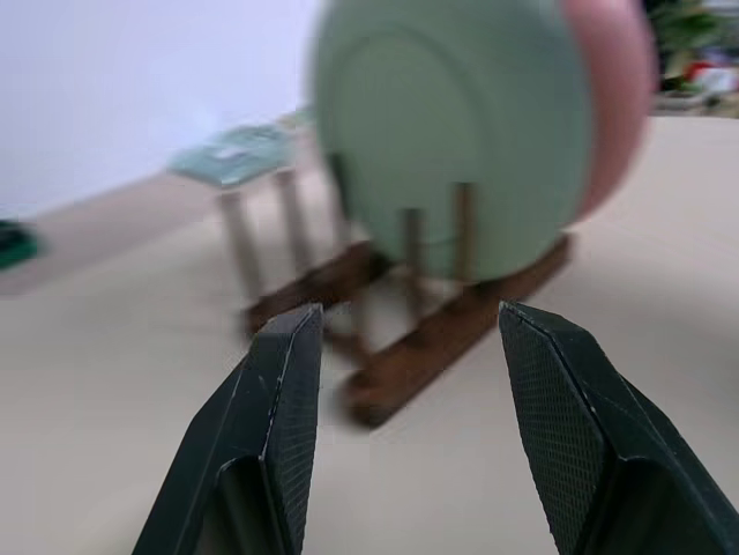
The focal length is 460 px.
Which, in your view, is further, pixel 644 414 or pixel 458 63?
pixel 458 63

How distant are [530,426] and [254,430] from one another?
5.4cm

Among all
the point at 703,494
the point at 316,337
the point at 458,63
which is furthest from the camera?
the point at 458,63

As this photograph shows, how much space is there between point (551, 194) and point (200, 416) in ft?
0.639

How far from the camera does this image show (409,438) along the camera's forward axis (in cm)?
21.1

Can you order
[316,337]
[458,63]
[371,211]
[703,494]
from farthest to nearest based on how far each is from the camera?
[371,211]
[458,63]
[316,337]
[703,494]

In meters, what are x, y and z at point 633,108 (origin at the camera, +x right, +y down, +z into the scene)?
(0.137, -0.089, 0.233)

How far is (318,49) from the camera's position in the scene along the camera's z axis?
0.879ft

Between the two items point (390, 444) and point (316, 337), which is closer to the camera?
point (316, 337)

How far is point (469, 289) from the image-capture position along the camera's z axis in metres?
0.272

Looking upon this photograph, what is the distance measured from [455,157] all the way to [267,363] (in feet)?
0.596

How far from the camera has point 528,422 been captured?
8.9 centimetres

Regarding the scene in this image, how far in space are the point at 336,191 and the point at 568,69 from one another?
0.518 feet

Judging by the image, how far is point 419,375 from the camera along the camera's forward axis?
9.23 inches

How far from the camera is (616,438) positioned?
61 millimetres

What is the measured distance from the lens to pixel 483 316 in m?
0.265

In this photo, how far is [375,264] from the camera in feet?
1.079

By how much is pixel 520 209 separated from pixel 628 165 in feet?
0.293

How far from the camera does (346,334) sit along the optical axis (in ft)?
0.893

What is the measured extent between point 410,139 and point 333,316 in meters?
0.119

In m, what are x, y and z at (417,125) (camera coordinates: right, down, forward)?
(0.025, -0.080, 0.236)

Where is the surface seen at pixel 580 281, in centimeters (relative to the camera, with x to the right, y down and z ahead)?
(14.1, 0.1, 30.5)

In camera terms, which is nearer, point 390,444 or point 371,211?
point 390,444
